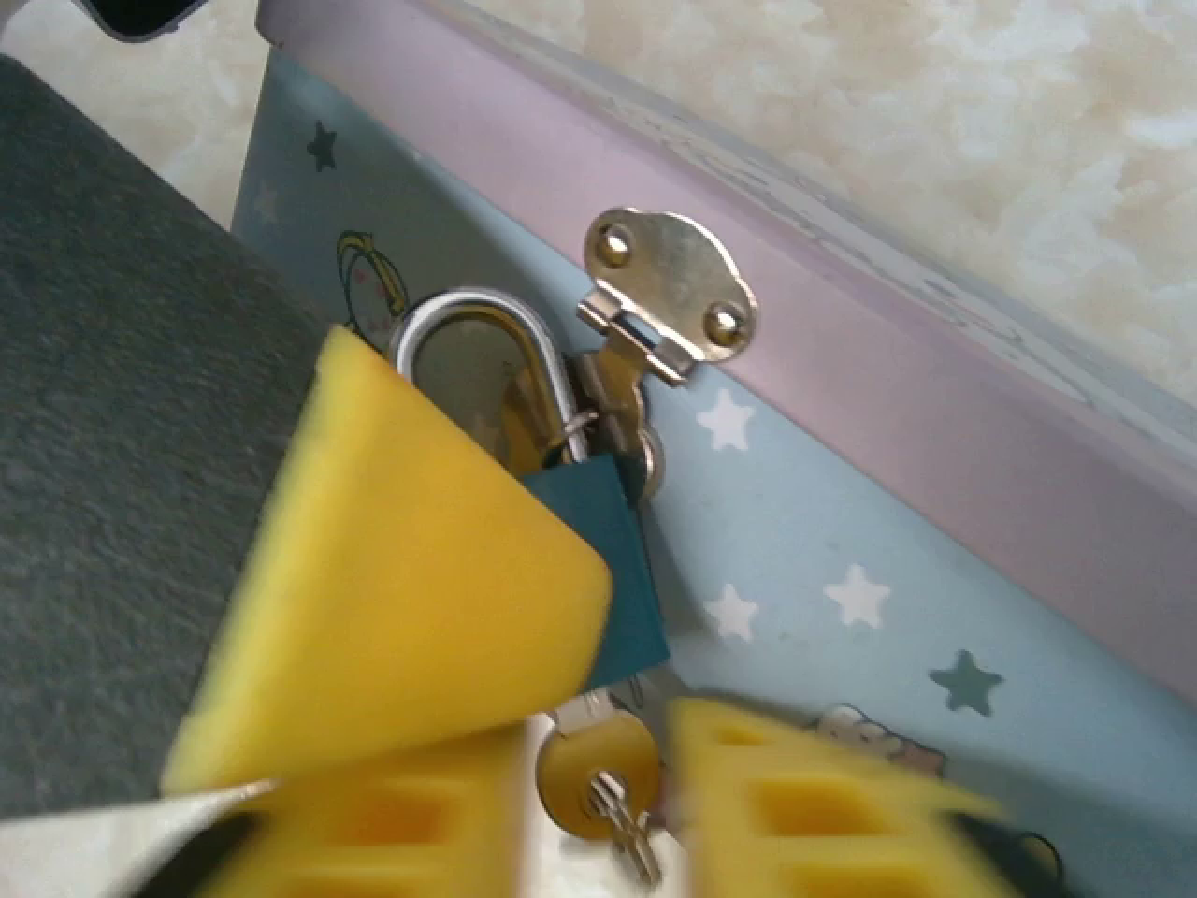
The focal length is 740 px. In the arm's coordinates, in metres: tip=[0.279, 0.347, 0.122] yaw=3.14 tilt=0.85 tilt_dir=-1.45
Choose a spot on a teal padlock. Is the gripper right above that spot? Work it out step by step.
Teal padlock: pixel (580, 491)
Going straight down, the gripper lands at: (603, 734)
Error right in the picture ≈ 0.000 m
Error up in the picture ≈ 0.026 m
Picture right, in the arm's axes = (cos(yaw), sin(yaw)) = (cos(3.14), sin(3.14)) = (-1.000, 0.002)
Picture up, in the arm's axes = (-sin(yaw), cos(yaw)) = (-0.002, -1.000)
Move = error right × picture right + error up × picture up = 0.000 × (-1.000, 0.002) + 0.026 × (-0.002, -1.000) = (0.000, -0.026) m
New position = tip + move = (0.279, 0.347) + (0.000, -0.026) = (0.279, 0.321) m
Length of the move = √(0.000² + (-0.026)²) = 0.026 m
Lined up (within 0.02 m)? 0.026 ≥ 0.02, so no
